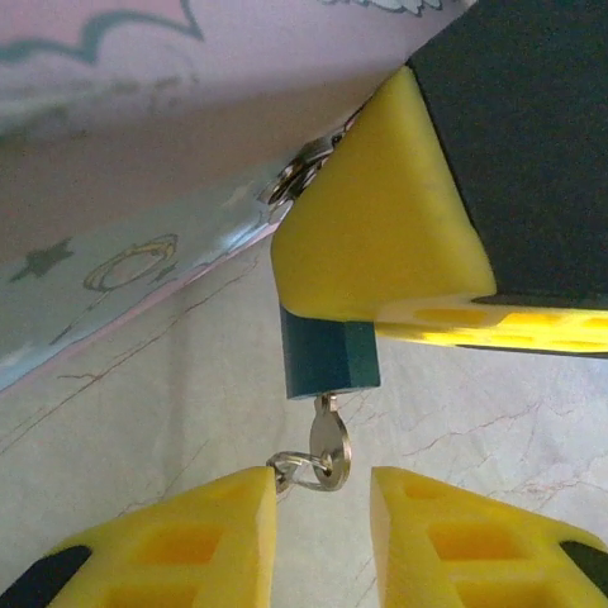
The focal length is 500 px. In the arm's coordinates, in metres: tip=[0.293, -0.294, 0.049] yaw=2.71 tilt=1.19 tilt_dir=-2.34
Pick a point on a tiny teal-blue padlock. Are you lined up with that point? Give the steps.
Tiny teal-blue padlock: at (329, 359)
Going straight down, the gripper lands at: (323, 493)
Offset right in the image ≈ -0.013 m
Offset up in the image ≈ 0.015 m
Image right, in the arm's axes = (cos(yaw), sin(yaw)) = (cos(2.71), sin(2.71)) = (-0.908, 0.418)
Image up, in the arm's axes = (-sin(yaw), cos(yaw)) = (-0.418, -0.908)
Move = offset right × image right + offset up × image up = -0.013 × (-0.908, 0.418) + 0.015 × (-0.418, -0.908) = (0.006, -0.019) m
Goal = tip + move = (0.293, -0.294) + (0.006, -0.019) = (0.299, -0.313) m
Length of the move = √(0.006² + (-0.019)²) = 0.01992 m
Lined up (within 0.02 m)? 0.01992 < 0.02, so yes
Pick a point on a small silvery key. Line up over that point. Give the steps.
Small silvery key: at (328, 440)
Going straight down, the gripper lands at: (323, 493)
Offset right in the image ≈ -0.008 m
Offset up in the image ≈ 0.005 m
Image right, in the arm's axes = (cos(yaw), sin(yaw)) = (cos(2.71), sin(2.71)) = (-0.908, 0.418)
Image up, in the arm's axes = (-sin(yaw), cos(yaw)) = (-0.418, -0.908)
Move = offset right × image right + offset up × image up = -0.008 × (-0.908, 0.418) + 0.005 × (-0.418, -0.908) = (0.005, -0.008) m
Goal = tip + move = (0.293, -0.294) + (0.005, -0.008) = (0.298, -0.302) m
Length of the move = √(0.005² + (-0.008)²) = 0.009 m
Lined up before moving (within 0.02 m)? 0.009 < 0.02, so yes
